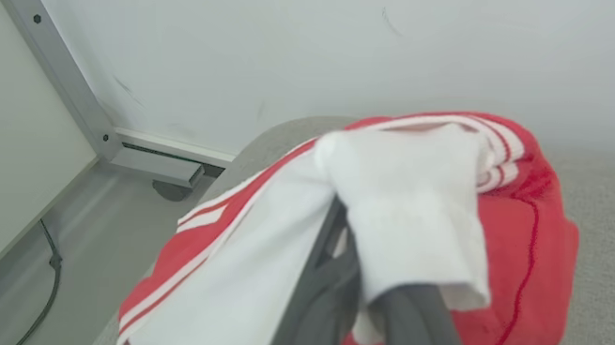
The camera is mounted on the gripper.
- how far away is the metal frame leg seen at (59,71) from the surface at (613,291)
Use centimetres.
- approximately 71.2 cm
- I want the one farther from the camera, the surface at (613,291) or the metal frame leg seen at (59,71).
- the metal frame leg seen at (59,71)
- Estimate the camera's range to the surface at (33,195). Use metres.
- approximately 0.713 m
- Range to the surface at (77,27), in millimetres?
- approximately 692 mm
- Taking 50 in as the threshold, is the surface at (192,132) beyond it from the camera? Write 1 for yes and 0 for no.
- 0
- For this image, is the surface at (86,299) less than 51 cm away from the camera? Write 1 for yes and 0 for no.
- 0
